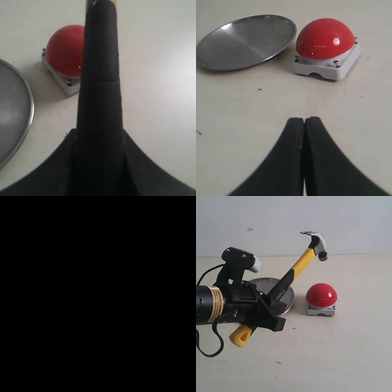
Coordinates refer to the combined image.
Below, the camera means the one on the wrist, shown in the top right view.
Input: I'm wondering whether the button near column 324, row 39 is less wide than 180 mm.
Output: yes
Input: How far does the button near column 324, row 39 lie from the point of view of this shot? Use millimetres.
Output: 415 mm
